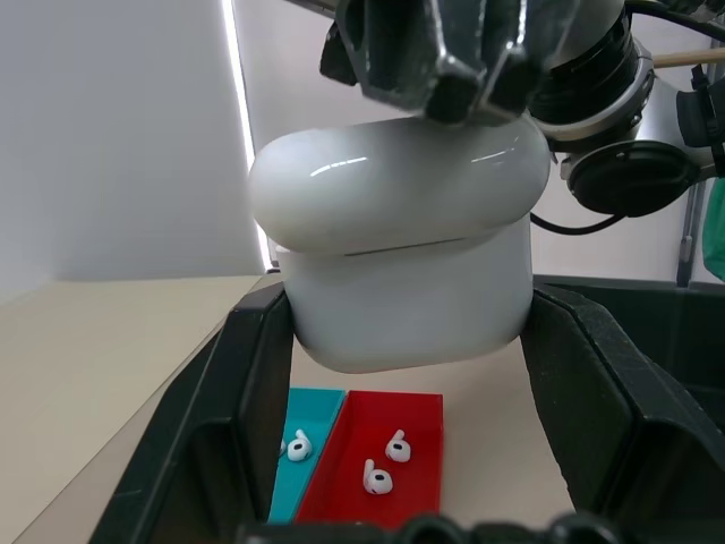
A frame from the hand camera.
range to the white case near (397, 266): 3.3 in.
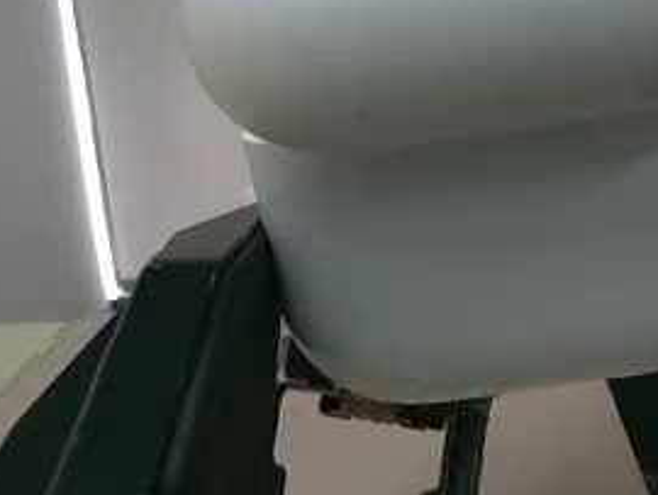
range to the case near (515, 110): 2.9 in.
